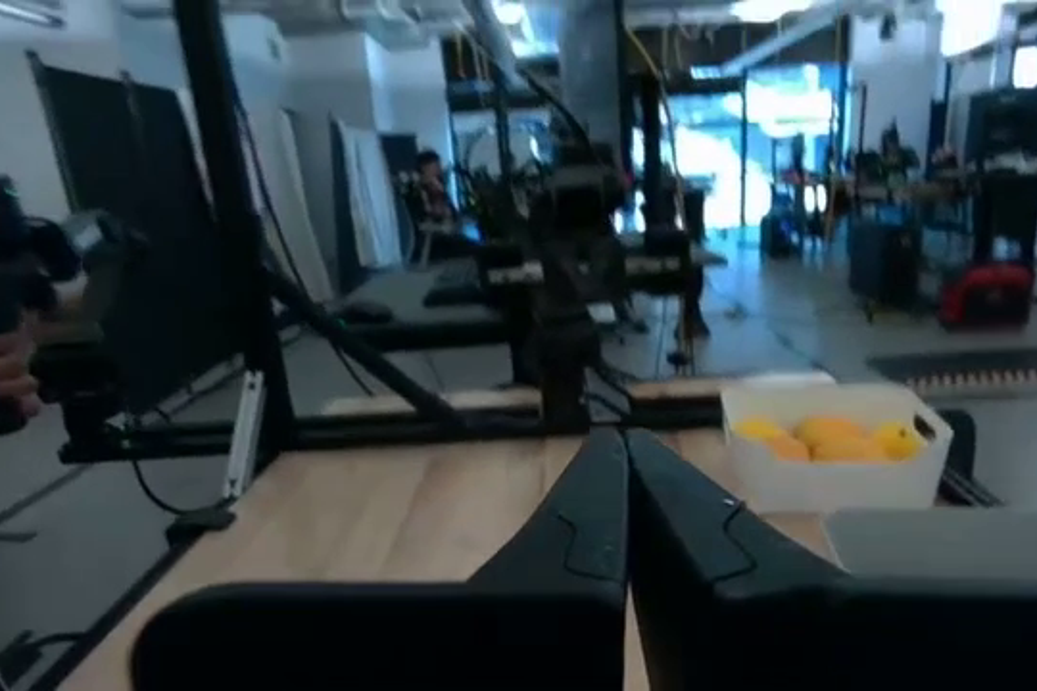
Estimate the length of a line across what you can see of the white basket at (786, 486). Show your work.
True span ≈ 18.9 cm
Opposite edges: (728, 445), (949, 445)
Span in the image = 949 - 728 = 221 px
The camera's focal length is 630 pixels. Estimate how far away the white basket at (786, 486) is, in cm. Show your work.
Depth = focal length × true span / span in the image = 630 × 18.9 / 221 = 53.9 cm
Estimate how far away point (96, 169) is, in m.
2.867
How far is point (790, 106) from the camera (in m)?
4.710
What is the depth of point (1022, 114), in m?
4.090
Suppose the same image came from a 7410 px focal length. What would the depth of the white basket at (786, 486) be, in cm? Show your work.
Depth = focal length × true span / span in the image = 7410 × 18.9 / 221 = 633.7 cm
